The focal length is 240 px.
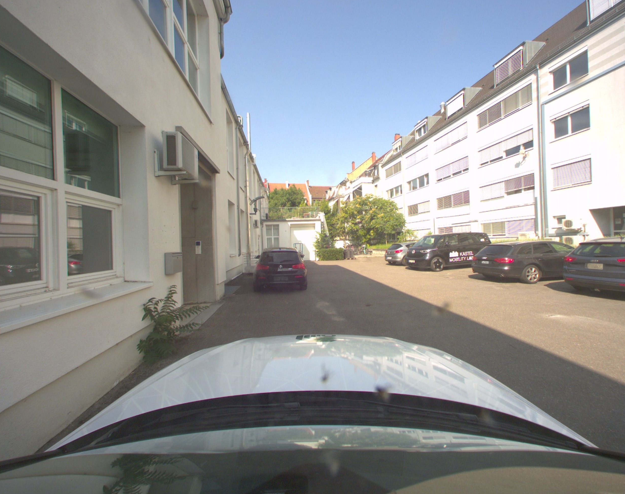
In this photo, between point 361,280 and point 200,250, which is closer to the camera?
point 200,250

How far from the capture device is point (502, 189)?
18904mm

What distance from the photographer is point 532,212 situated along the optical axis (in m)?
16.9

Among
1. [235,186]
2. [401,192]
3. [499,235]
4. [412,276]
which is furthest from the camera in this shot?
[401,192]

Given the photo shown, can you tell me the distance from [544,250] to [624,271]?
3366 millimetres

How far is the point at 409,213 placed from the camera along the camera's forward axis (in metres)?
31.0

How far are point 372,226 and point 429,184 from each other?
25.2 ft

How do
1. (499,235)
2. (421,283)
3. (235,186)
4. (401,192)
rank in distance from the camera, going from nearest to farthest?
(421,283) → (235,186) → (499,235) → (401,192)

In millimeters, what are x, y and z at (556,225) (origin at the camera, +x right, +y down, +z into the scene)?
(15614, -1383, 15644)

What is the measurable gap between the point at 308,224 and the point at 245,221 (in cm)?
1032

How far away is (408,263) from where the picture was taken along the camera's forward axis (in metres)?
13.3

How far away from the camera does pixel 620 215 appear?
47.6ft

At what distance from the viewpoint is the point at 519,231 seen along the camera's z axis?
17388mm

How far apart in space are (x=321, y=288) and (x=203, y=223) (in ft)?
13.8

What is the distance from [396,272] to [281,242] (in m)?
13.5

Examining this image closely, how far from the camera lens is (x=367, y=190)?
39008 millimetres

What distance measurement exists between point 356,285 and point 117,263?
694 centimetres

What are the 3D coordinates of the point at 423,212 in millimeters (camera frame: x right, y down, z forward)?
(12846, -3925, 28251)

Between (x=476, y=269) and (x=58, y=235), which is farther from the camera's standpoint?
(x=476, y=269)

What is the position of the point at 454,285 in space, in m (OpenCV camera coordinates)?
(4.76, 1.27, 8.26)

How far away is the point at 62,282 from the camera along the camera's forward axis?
2.41m

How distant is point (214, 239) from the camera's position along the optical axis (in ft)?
21.5

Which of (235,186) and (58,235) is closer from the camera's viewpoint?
(58,235)
